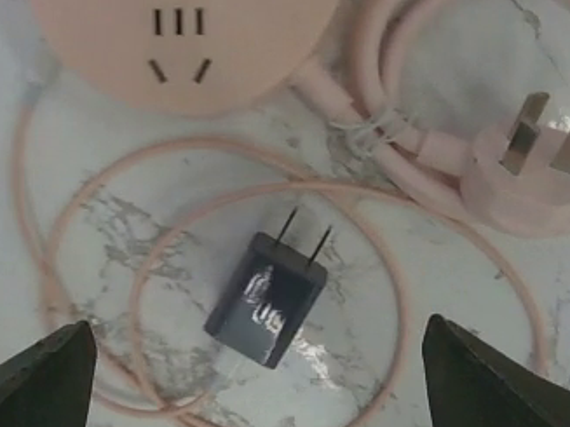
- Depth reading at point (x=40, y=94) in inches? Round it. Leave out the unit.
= 9
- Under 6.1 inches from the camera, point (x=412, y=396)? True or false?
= false
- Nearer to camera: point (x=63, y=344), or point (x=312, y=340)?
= point (x=63, y=344)
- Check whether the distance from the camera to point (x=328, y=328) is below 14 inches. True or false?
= true
